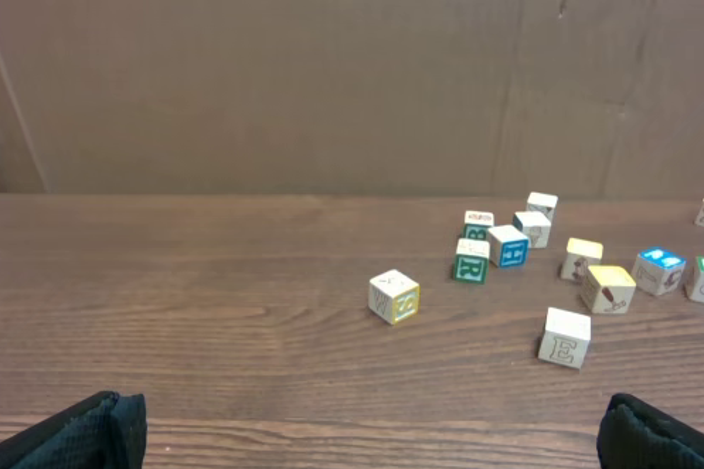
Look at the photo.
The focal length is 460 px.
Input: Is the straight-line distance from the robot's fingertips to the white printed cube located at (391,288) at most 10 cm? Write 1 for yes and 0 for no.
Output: 0
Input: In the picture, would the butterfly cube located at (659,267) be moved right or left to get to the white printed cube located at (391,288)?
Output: Left.
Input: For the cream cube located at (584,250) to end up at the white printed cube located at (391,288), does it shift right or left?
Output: Left.
